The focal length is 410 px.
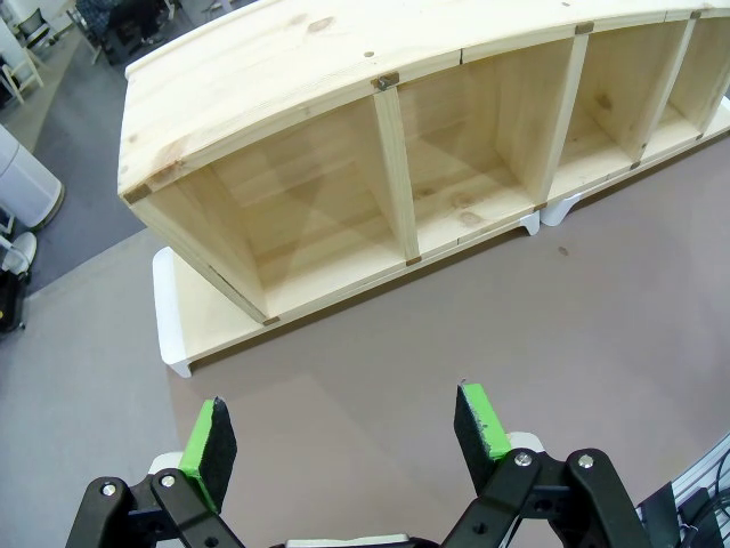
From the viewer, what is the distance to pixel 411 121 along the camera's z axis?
555mm

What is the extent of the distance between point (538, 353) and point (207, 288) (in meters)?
0.46

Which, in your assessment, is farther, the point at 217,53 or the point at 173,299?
the point at 173,299

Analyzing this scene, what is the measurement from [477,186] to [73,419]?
1.41 metres

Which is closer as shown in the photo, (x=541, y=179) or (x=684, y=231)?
(x=541, y=179)

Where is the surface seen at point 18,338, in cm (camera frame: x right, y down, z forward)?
(-147.8, 25.0, 131.3)

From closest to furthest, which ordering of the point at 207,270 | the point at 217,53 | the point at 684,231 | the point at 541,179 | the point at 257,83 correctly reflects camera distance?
the point at 257,83
the point at 217,53
the point at 207,270
the point at 541,179
the point at 684,231

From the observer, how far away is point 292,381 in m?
0.53

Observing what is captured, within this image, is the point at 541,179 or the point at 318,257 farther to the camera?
the point at 318,257

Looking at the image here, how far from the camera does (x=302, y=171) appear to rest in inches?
21.94

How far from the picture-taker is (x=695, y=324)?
0.45 metres

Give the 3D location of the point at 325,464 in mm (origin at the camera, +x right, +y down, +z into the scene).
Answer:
(-48, 227, 475)

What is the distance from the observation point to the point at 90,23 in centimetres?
172.5

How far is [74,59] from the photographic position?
238.5 cm

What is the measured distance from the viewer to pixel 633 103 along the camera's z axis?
0.44 meters

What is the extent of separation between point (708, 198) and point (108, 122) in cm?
239.2

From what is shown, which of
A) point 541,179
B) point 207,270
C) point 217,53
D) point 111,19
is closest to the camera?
point 217,53

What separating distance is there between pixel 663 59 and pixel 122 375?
148.6 centimetres

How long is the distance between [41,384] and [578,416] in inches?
66.02

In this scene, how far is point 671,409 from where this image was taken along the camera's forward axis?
16.32 inches

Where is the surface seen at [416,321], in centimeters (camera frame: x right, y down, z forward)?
(6.8, 5.4, 53.5)

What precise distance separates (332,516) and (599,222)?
1.801 feet

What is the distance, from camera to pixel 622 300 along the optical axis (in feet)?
1.61
